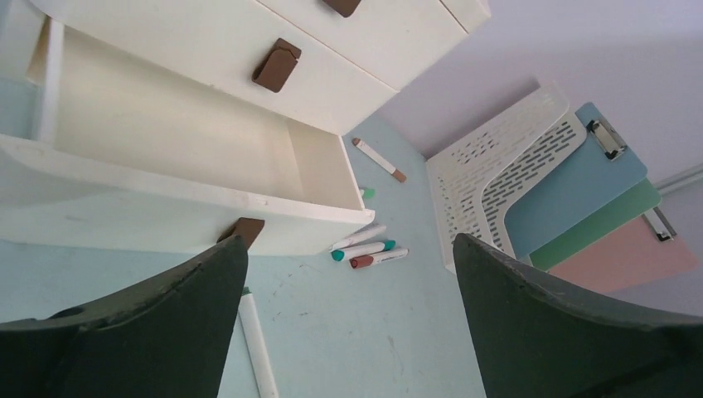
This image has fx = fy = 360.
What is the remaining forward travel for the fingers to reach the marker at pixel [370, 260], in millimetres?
133 millimetres.
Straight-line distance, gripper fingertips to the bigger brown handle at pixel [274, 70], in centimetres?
16.3 centimetres.
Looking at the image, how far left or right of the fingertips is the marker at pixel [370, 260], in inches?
Right by 0.9 inches.
